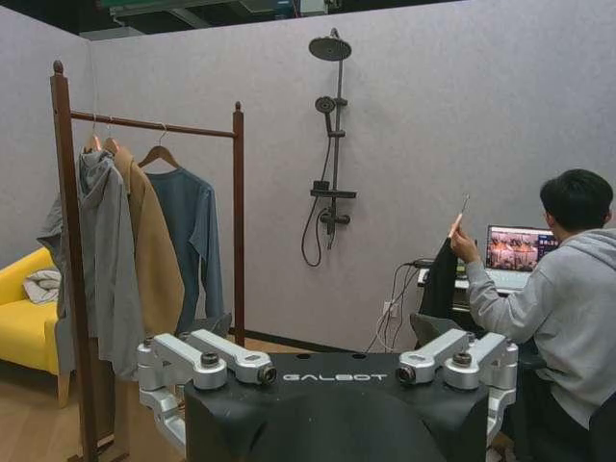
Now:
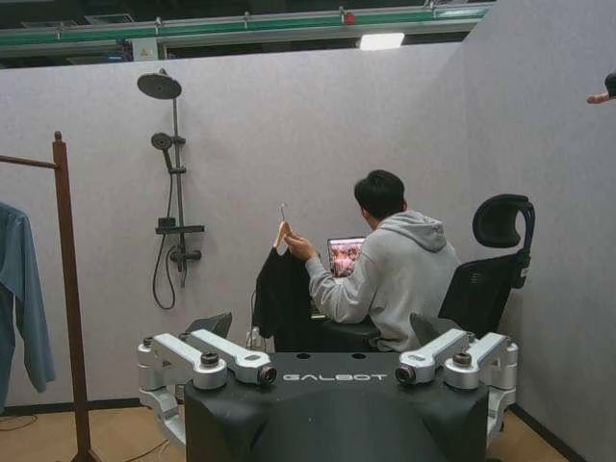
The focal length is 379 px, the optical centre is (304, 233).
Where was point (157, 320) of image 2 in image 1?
[302, 275]
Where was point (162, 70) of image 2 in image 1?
[333, 31]
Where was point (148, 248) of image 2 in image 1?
[301, 207]
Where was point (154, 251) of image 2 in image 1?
[306, 210]
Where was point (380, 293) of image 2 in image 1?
[553, 319]
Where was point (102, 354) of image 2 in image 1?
[254, 294]
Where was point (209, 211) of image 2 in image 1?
[362, 177]
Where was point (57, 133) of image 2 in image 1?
[237, 103]
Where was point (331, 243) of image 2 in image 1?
[492, 230]
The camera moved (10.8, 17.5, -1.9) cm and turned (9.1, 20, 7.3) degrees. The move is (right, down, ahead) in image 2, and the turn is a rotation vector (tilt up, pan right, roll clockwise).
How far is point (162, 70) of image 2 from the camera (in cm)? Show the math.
Match in image 1: (333, 31)
Lens distortion: small
Without the rotation = (333, 31) rotated by (-9.1, -20, -7.3) degrees = (179, 102)
Disparity in y = 102 - 70 = 32 px
Pixels from centre = 102 - 233 = -131 px
Depth = (focal length * move down - pixels from centre * move ahead) / disparity = (379 * 17.5 - (-131) * (-1.9)) / 32 = (6632.5 - 248.9) / 32 = 6383.6 / 32 = 199.5 cm
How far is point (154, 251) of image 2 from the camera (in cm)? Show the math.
Match in image 1: (306, 210)
Lens distortion: small
Without the rotation = (306, 210) rotated by (-9.1, -20, -7.3) degrees = (169, 280)
Disparity in y = 280 - 251 = 29 px
Pixels from centre = 280 - 233 = 47 px
Depth = (focal length * move down - pixels from centre * move ahead) / disparity = (379 * 17.5 - 47 * (-1.9)) / 29 = (6632.5 - (-89.3)) / 29 = 6721.8 / 29 = 231.8 cm
